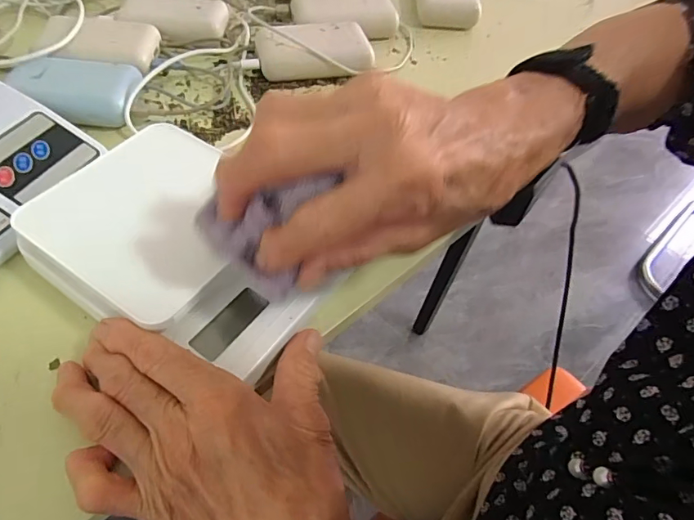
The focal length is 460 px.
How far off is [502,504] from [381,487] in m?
0.159

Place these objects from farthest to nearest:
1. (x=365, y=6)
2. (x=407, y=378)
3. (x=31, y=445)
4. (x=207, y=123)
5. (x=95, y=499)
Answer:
(x=407, y=378), (x=365, y=6), (x=207, y=123), (x=31, y=445), (x=95, y=499)

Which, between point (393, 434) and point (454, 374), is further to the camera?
point (454, 374)

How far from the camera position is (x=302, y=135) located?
18.7cm

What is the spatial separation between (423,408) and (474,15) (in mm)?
413

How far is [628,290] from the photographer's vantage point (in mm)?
1308

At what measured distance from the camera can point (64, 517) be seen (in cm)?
19.1

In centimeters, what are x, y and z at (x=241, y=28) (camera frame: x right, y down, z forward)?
(-10.9, -23.1, 46.7)

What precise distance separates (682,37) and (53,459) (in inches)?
16.92

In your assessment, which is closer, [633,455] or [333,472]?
[333,472]

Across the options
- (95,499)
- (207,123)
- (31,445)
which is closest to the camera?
(95,499)

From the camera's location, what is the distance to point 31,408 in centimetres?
22.1

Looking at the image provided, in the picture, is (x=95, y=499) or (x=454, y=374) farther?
(x=454, y=374)

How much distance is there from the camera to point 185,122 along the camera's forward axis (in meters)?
0.375

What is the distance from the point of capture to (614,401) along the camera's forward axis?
0.934 feet

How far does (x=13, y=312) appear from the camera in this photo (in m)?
0.255

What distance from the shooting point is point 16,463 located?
20.2 cm

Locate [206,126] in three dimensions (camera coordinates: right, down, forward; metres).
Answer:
(-0.118, -0.109, 0.376)

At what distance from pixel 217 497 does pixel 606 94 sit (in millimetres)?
288

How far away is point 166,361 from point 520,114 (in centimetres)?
21.2

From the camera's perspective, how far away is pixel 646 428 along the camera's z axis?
26.0cm

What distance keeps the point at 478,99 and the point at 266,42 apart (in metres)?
0.254

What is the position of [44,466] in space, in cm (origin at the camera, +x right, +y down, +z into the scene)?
(-14.7, 10.0, 20.4)
